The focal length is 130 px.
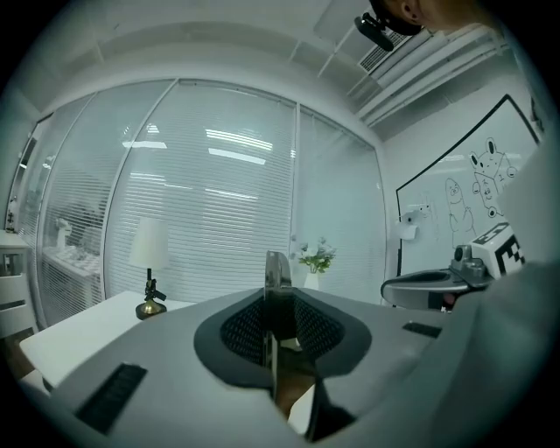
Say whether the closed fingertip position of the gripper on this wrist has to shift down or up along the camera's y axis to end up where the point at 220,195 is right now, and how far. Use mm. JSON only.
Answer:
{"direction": "up", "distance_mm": 208}

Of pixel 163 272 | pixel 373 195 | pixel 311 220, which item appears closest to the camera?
pixel 163 272

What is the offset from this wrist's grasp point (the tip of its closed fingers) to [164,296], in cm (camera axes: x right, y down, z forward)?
(-49.8, 25.5, 30.2)

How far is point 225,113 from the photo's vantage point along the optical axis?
741 mm

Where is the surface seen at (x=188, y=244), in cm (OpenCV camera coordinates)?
(-46.4, 10.6, 59.4)

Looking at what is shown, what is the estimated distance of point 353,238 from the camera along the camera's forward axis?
0.990 meters

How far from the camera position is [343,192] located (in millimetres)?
1011

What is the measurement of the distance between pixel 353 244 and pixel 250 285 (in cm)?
84.1

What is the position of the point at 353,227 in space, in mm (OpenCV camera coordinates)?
(613, 34, 1007)

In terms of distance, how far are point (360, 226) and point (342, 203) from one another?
269mm

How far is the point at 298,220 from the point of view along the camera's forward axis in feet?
2.707

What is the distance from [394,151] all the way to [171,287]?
2.671 m

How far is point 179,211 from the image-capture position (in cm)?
59.4

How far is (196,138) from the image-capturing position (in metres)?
0.657

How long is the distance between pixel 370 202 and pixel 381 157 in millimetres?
865

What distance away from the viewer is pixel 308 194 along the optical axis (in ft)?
2.884

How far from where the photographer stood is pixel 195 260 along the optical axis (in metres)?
0.596

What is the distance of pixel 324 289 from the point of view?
0.845m

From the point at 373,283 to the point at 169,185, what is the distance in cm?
176.1

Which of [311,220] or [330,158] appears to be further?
[330,158]

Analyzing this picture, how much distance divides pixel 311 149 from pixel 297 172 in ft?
0.962

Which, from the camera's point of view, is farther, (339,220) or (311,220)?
(339,220)

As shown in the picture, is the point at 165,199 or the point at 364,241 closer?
the point at 165,199

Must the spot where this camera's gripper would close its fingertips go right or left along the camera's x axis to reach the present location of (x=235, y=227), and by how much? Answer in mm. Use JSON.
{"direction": "left", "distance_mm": 243}

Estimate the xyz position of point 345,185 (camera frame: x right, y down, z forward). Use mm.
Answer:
(557, -330, 1032)

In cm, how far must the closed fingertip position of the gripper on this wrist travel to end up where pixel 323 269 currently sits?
57.3

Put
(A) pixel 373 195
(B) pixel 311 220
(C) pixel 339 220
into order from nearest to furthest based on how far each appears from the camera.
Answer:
(B) pixel 311 220
(C) pixel 339 220
(A) pixel 373 195
